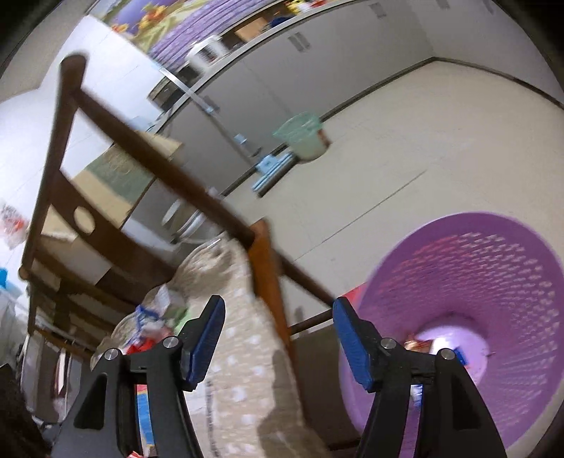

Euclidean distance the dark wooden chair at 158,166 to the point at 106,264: 0.362 m
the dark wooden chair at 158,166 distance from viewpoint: 0.205 m
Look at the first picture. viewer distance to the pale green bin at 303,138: 1.032 m
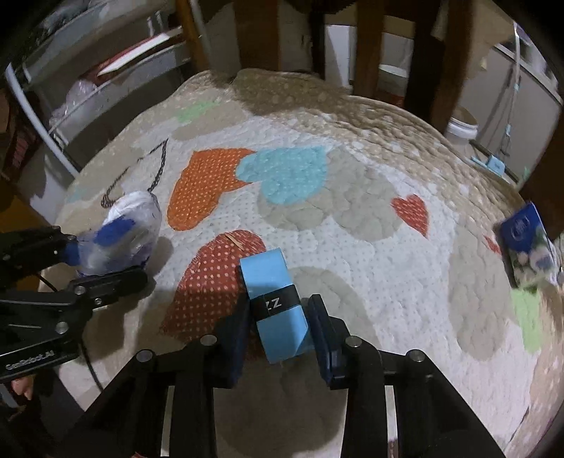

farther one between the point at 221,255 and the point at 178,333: the point at 221,255
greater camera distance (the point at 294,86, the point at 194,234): the point at 294,86
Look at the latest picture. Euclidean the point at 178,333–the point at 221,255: 0.064 m
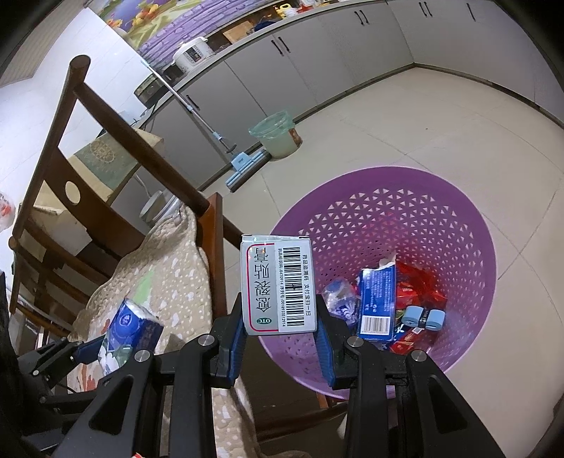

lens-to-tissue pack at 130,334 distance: 0.126 m
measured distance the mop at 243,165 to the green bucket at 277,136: 0.284 m
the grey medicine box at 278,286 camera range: 0.099 m
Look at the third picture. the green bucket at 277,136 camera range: 1.095 m
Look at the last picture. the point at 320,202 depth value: 0.241 m
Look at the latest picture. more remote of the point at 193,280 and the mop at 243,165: the mop at 243,165
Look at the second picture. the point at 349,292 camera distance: 0.133 m
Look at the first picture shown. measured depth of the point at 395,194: 0.695 m
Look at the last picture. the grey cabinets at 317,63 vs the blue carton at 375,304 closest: the blue carton
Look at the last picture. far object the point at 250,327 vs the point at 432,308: the point at 432,308
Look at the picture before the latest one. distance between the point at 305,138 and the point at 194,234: 0.162 m
